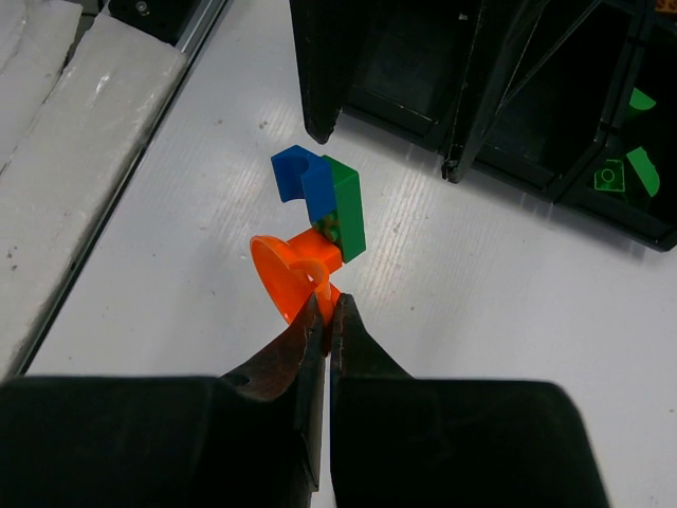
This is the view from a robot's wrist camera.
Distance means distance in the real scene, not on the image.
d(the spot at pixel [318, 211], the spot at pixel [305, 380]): 0.06 m
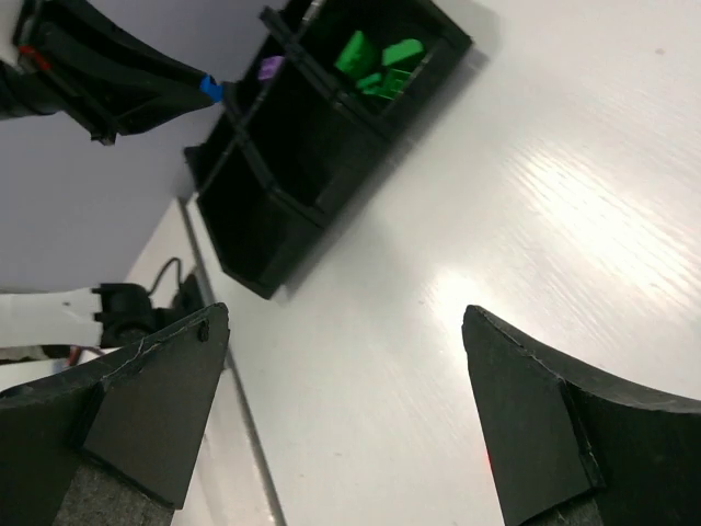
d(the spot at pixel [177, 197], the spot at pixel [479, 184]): 0.64 m
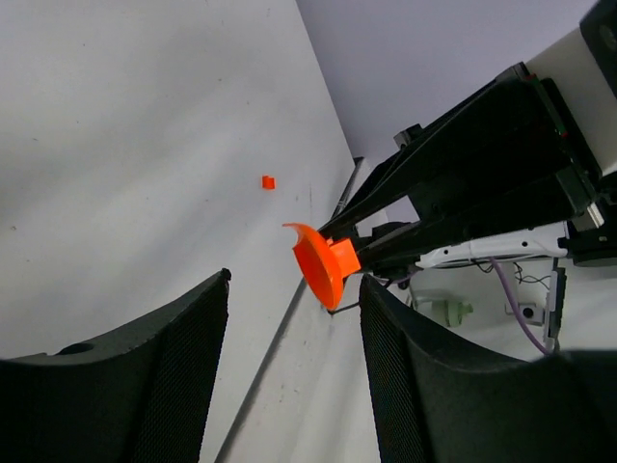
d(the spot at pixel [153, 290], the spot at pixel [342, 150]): 0.53 m
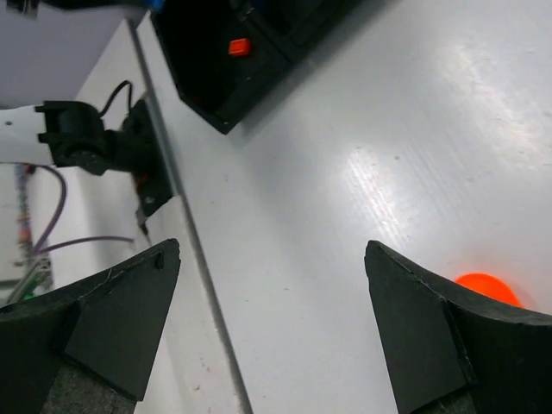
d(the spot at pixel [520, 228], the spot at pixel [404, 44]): 0.19 m
